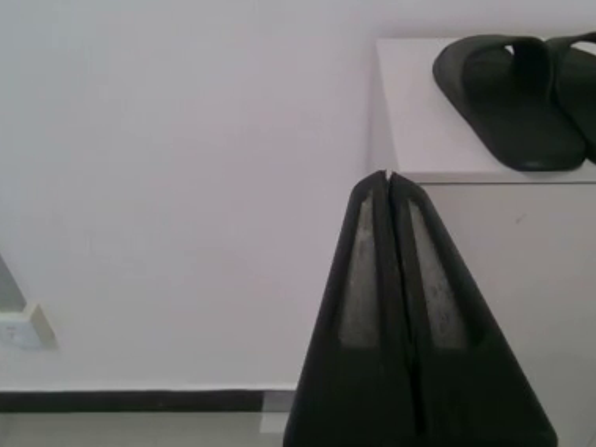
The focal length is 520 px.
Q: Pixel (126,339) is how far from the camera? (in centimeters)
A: roughly 85 cm
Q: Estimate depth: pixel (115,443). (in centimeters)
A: roughly 93 cm
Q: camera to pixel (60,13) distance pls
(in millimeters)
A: roughly 539 mm
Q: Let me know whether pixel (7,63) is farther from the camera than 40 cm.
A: yep
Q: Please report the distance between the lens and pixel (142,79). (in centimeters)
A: roughly 58 cm
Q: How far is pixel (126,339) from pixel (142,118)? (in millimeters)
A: roughly 404 mm
